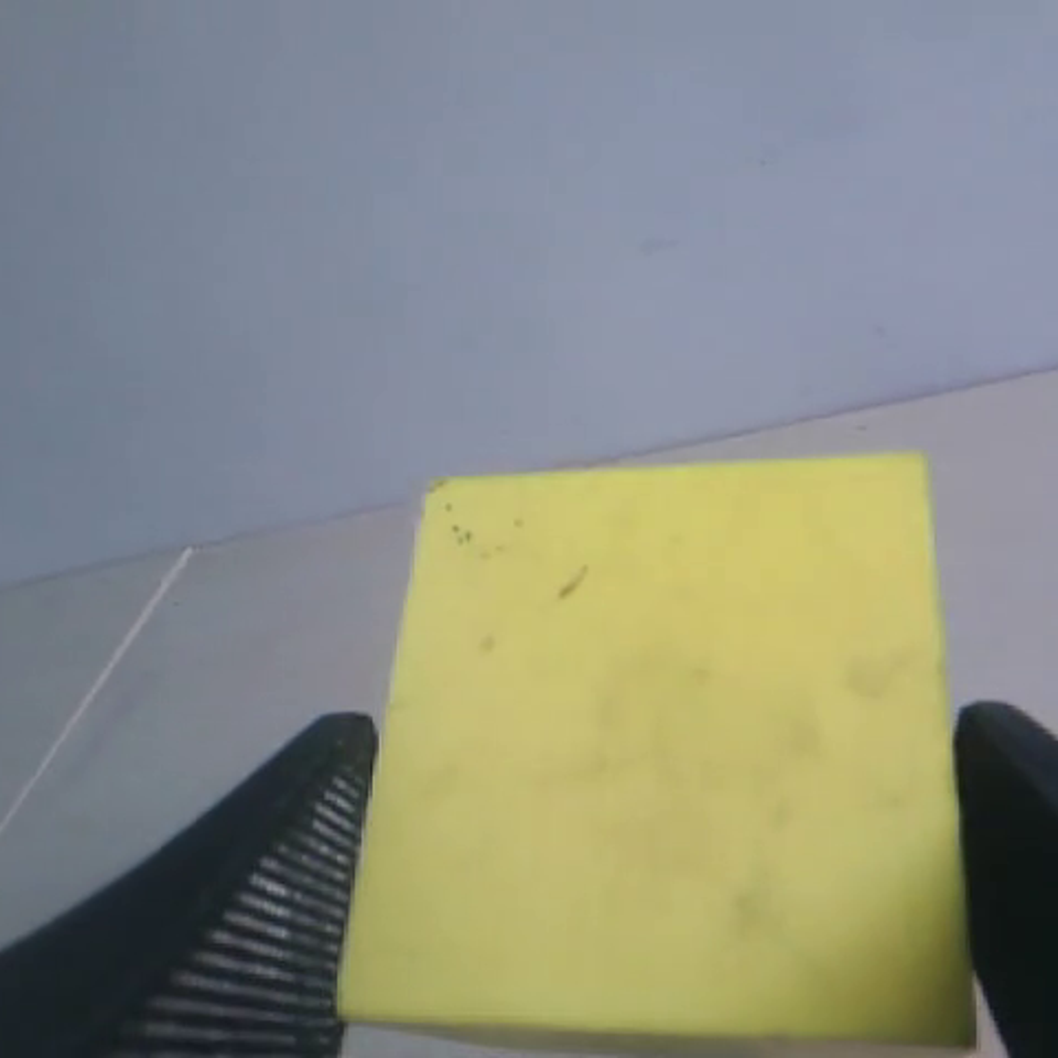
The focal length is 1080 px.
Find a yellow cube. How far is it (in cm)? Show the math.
Position in the image: (666, 810)
Edge pixels: (382, 749), (951, 749)
Size in the image = 951 - 382 = 569 px
Physical size ≈ 5.8 cm
Depth = focal length × physical size / size in the image = 1080 × 5.8 / 569 = 11.0 cm
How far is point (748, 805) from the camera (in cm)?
10.5
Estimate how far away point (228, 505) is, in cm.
77.7
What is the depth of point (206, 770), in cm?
64.8
